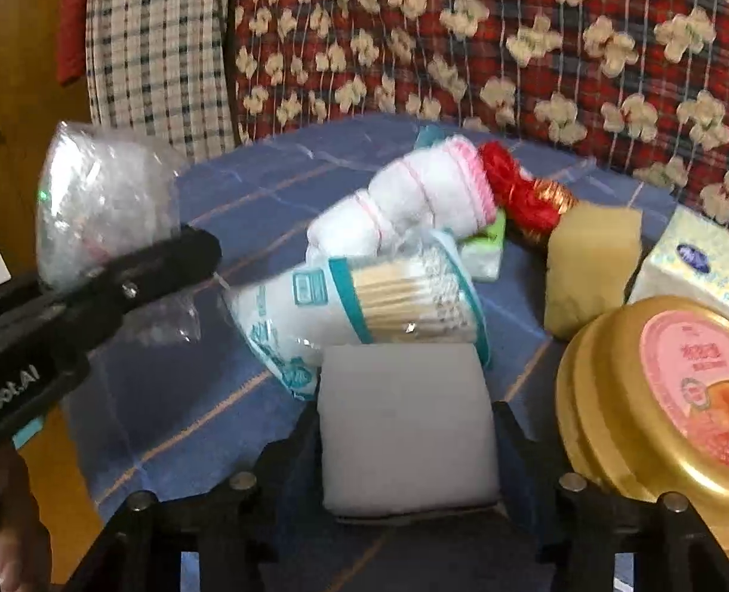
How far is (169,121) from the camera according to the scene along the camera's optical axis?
2.551ft

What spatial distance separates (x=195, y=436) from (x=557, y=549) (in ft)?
0.45

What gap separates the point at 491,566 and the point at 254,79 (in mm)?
976

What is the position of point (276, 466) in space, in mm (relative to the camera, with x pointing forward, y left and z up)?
(83, 23, -42)

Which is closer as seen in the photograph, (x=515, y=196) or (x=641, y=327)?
(x=641, y=327)

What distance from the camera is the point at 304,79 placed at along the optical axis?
0.70m

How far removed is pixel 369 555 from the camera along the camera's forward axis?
98mm

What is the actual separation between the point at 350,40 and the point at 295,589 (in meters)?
0.77

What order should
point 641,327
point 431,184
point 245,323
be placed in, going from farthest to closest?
1. point 431,184
2. point 245,323
3. point 641,327

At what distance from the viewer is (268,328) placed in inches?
5.47

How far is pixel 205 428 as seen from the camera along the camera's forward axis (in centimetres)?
13.9

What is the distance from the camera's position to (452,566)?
92 millimetres

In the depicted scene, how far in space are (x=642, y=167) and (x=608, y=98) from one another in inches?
3.94

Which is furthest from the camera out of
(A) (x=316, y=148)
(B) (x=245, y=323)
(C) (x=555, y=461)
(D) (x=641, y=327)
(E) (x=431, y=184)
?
(A) (x=316, y=148)

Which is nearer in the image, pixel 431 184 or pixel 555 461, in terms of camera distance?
pixel 555 461

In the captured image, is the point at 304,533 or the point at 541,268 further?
the point at 541,268

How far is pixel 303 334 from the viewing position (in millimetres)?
139

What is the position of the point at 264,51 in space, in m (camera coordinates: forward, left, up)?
(0.715, 0.254, 0.584)

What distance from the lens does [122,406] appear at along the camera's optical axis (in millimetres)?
146

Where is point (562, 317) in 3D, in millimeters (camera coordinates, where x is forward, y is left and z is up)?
(159, -96, -10)

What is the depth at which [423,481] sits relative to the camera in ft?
0.30

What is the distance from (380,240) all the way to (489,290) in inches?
2.84

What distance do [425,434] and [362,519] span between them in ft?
0.11
